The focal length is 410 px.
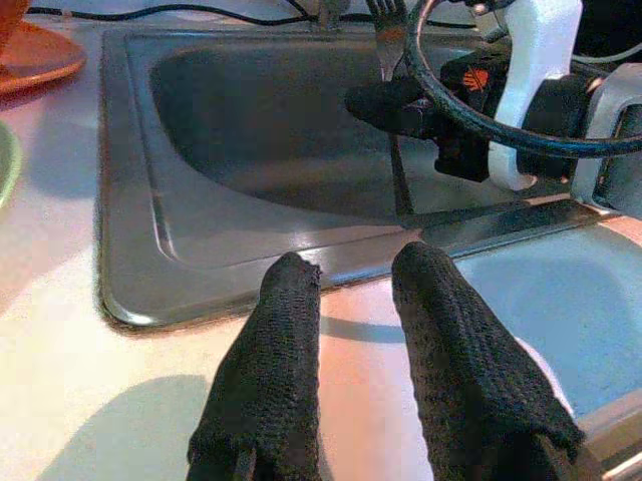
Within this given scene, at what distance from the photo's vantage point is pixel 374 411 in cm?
11.2

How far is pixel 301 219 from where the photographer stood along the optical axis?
0.178 metres

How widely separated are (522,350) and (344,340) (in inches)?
2.79

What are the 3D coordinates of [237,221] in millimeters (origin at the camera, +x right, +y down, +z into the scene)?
(-38, -9, 173)

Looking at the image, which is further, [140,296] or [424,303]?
[140,296]

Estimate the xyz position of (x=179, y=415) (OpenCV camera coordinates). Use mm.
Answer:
(-39, 46, 108)

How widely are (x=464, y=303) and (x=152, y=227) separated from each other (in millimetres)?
130

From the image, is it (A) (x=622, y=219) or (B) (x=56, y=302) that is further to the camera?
(A) (x=622, y=219)

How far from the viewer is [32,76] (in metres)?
0.260

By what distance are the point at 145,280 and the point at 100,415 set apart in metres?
0.046

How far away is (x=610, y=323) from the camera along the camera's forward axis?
150 millimetres

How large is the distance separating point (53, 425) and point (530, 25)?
0.710 feet

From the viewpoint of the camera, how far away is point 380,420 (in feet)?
0.361

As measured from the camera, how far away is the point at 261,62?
1.473ft

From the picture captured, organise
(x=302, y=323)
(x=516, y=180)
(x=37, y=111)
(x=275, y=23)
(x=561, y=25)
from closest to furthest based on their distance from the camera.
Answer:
1. (x=302, y=323)
2. (x=561, y=25)
3. (x=516, y=180)
4. (x=37, y=111)
5. (x=275, y=23)

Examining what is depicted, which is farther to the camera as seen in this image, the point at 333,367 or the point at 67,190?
the point at 67,190

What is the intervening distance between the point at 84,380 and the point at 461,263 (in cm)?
14.3

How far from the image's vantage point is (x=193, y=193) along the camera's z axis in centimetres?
18.6

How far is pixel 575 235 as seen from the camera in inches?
7.58

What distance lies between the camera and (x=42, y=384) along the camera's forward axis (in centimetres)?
11.0

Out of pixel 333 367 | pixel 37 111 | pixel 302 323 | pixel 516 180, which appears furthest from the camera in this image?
pixel 37 111

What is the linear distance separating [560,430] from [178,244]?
138 millimetres

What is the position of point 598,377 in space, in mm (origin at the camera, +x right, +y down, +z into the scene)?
(90, 44, 132)
